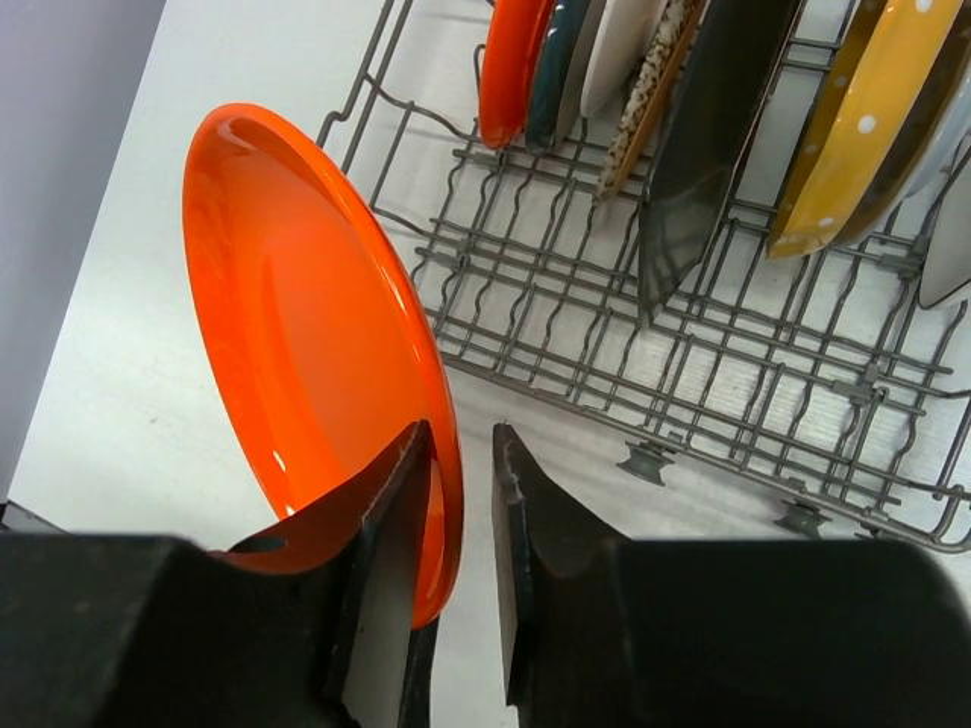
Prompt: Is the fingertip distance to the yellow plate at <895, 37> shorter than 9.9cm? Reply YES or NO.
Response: NO

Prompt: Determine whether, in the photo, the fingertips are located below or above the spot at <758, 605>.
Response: above

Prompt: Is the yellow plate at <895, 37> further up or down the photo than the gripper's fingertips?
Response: up

